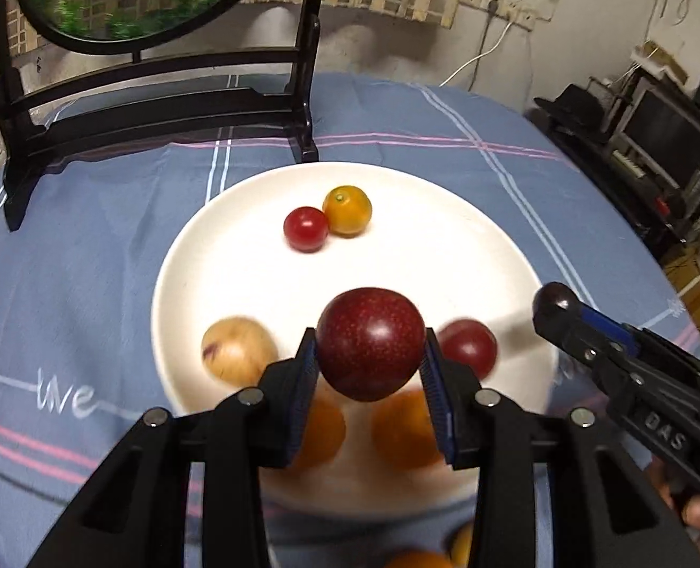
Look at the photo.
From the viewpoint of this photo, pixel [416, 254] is 250 mm away.
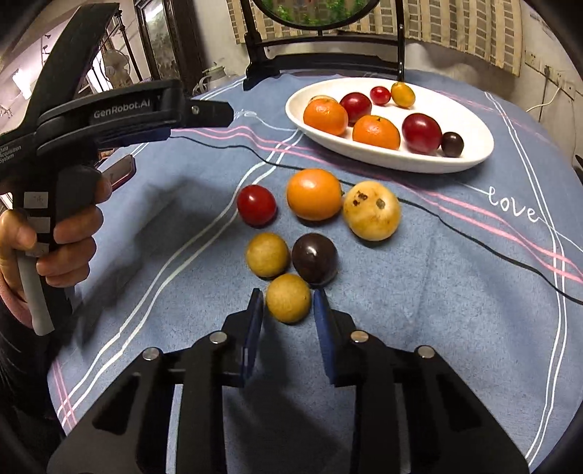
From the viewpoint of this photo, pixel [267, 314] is 127 mm away.
